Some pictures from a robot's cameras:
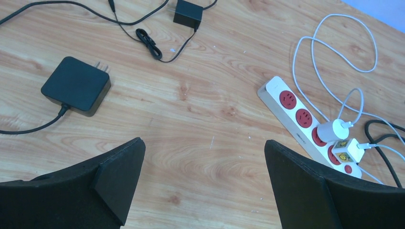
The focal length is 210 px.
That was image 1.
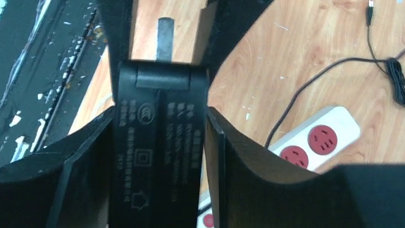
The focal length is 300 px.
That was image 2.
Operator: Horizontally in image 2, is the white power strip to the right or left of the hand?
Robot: Right
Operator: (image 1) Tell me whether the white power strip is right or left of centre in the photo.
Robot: Right
